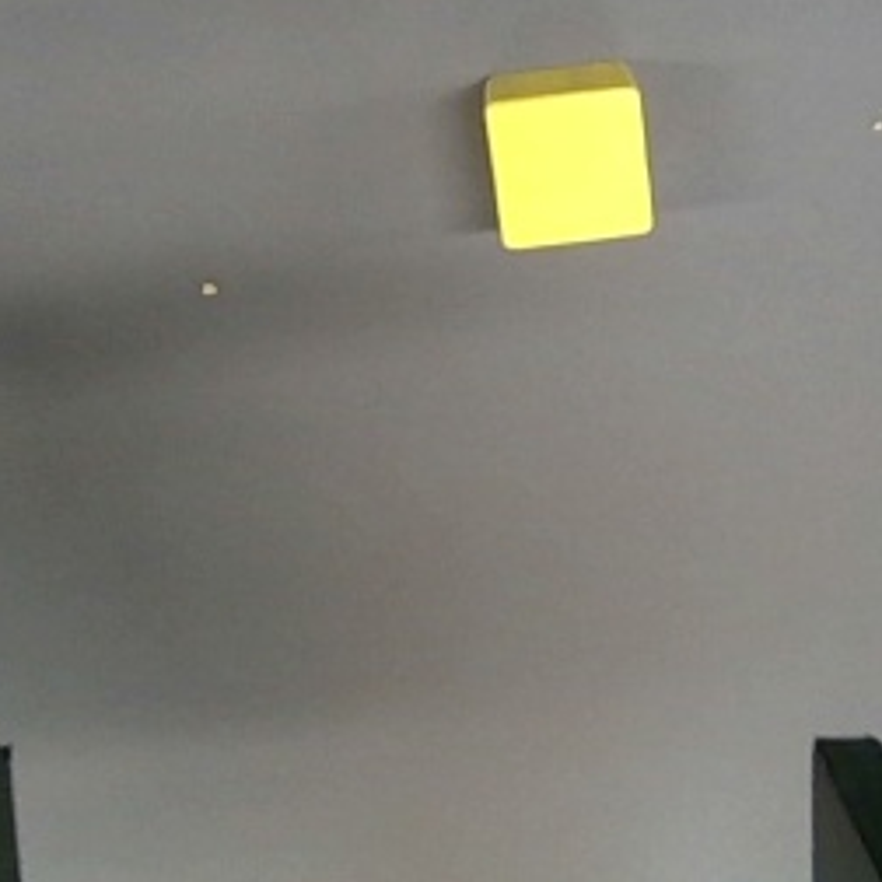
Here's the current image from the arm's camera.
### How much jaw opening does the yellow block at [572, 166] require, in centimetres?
4.9 cm

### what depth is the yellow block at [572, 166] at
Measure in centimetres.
43.6 cm

